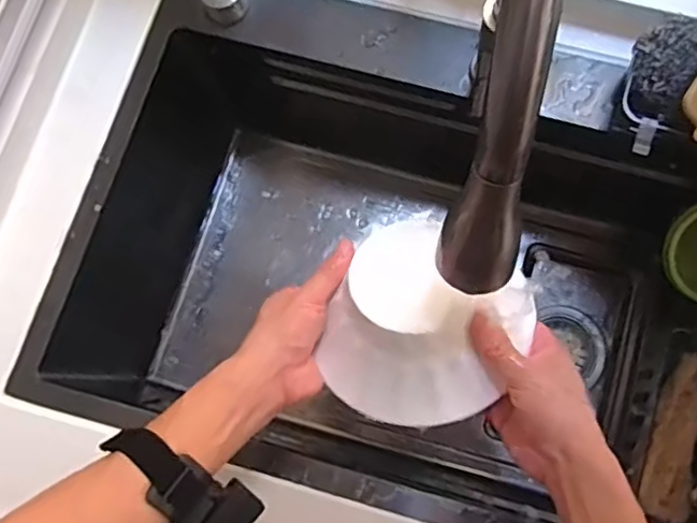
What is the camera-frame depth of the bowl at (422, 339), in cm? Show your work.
Edges: (440, 227), (340, 400)
Real size parallel to the image plane: about 14.8 cm
Size in the image = sqrt((440 - 340)^2 + (400 - 227)^2) = 200 px
Focal length: about 660 px
Distance from the camera = focal length * real size / size in the image = 660 * 14.8 / 200 = 48.8 cm
